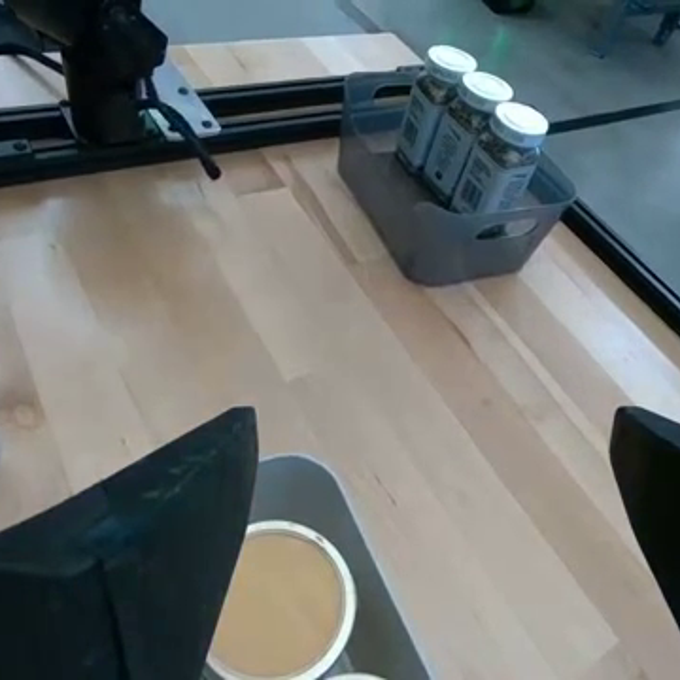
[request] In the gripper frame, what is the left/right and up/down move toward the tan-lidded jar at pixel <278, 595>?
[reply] Slide 4.6 cm left and 10.6 cm down.
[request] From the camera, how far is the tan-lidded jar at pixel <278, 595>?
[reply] Roughly 21.8 cm from the viewpoint.
